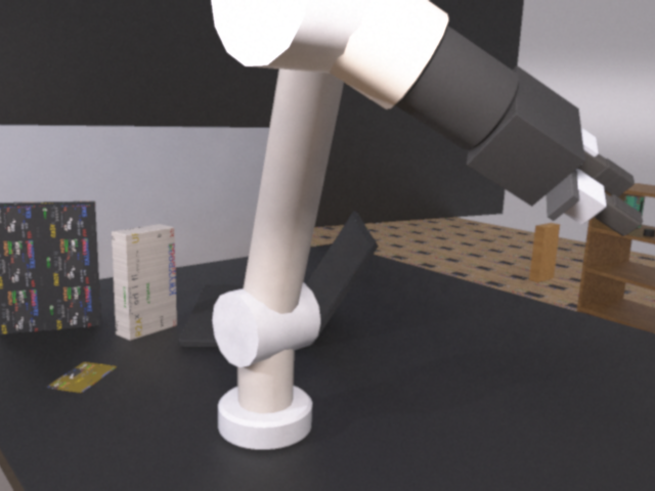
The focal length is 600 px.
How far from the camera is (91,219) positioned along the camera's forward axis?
1.00 metres

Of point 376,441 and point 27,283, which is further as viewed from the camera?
point 27,283

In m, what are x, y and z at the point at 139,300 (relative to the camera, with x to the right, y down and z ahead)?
(-0.306, 0.089, 0.989)

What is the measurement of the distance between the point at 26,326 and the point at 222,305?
50.1 cm

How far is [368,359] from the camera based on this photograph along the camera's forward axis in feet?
3.10

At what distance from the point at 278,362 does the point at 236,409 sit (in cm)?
7.8

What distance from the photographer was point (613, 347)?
102.9 cm

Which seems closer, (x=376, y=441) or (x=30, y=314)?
(x=376, y=441)

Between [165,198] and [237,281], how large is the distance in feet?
1.23

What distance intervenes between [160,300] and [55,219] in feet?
0.69

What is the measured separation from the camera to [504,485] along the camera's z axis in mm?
634

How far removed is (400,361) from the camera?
37.01 inches

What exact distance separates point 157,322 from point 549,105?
31.79 inches

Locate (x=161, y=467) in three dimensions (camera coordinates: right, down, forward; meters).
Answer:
(-0.177, 0.237, 0.646)

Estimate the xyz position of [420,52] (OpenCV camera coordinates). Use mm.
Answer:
(52, -108, 337)

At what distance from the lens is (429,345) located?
1010 mm

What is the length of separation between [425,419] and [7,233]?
0.70 metres

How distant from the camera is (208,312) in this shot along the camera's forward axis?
1.10 metres

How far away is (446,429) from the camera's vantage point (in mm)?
744

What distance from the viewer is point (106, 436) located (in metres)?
0.70
